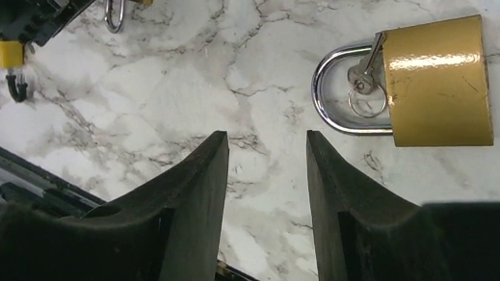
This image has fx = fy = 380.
I need the distance between the fingertips and the large brass padlock seen at (437, 82). Roughly is fine. Reply in plain English.
I'd put it at 10 cm.
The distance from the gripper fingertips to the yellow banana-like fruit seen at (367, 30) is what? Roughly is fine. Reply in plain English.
I can't find the yellow banana-like fruit in this picture.
